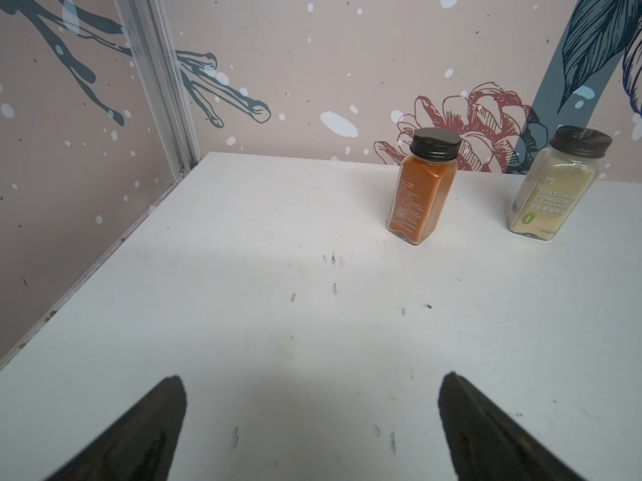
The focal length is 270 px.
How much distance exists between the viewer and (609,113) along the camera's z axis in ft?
1.318

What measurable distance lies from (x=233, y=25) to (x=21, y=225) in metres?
0.338

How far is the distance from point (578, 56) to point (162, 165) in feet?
2.045

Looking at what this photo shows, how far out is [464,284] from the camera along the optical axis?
0.872 feet

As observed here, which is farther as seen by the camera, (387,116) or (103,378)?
(387,116)

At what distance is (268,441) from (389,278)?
16.3 cm

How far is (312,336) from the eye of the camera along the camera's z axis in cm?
22.2

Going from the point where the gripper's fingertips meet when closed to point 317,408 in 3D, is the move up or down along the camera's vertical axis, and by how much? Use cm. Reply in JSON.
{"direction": "down", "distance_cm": 5.7}

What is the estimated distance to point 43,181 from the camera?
268 mm

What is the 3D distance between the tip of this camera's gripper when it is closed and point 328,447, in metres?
0.102

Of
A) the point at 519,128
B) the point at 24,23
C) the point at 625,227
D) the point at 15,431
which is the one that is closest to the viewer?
the point at 15,431

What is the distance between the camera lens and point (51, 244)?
28.0 centimetres

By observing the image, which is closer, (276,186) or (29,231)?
(29,231)

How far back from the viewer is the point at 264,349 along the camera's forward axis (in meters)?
0.213

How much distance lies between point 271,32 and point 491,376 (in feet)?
1.464

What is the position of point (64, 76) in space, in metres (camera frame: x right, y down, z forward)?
(-0.276, -0.165, 0.277)

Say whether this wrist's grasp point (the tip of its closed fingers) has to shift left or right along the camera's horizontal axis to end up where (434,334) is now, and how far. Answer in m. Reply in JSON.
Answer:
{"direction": "right", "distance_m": 0.096}

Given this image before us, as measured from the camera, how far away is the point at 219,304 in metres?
0.240

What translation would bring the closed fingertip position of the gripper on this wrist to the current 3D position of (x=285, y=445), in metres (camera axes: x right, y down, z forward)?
(-0.019, 0.070, 0.073)

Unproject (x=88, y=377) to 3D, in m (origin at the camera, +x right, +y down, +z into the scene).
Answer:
(-0.169, 0.093, 0.192)

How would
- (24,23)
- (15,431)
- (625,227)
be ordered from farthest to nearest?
(625,227)
(24,23)
(15,431)

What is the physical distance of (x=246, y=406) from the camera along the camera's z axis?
18.3cm

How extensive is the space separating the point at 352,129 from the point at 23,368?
450 millimetres

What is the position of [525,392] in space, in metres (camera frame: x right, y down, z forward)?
(0.144, 0.100, 0.197)

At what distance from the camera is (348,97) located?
41.4 cm

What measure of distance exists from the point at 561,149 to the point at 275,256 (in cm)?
29.5

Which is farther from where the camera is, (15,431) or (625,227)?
(625,227)
